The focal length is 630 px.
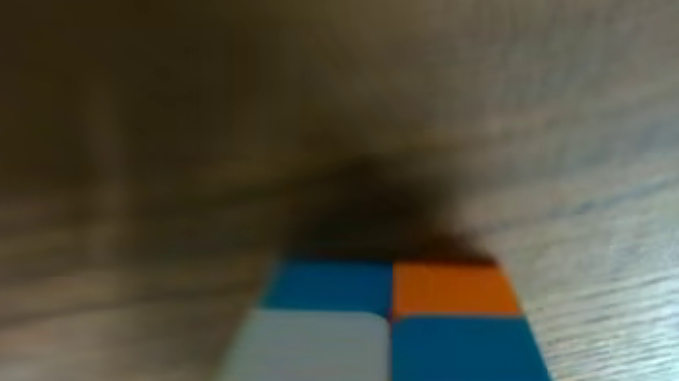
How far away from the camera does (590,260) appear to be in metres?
0.131

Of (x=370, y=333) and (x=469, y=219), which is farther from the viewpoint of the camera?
(x=469, y=219)

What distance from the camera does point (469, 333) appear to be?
0.338 feet

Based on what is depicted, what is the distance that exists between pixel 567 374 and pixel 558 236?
0.034m

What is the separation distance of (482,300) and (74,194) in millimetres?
86

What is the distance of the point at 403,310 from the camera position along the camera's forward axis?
0.111m

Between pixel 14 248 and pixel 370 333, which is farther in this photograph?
pixel 14 248

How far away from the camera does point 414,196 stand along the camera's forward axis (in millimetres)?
131

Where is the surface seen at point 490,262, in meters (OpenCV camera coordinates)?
(0.033, 0.016, 0.133)

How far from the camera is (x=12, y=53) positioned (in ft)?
0.431

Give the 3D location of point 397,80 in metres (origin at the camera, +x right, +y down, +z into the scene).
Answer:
(0.012, -0.021, 0.126)

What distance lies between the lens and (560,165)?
12.7 centimetres

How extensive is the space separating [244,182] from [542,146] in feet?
0.202

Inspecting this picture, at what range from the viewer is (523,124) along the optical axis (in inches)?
4.93

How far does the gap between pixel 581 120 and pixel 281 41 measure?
61 millimetres

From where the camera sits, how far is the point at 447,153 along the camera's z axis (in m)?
0.128

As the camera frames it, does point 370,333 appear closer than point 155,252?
Yes

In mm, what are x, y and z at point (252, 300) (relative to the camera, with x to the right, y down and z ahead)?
(-19, 24, 140)

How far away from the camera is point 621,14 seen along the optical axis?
0.119m

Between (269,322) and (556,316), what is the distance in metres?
0.066
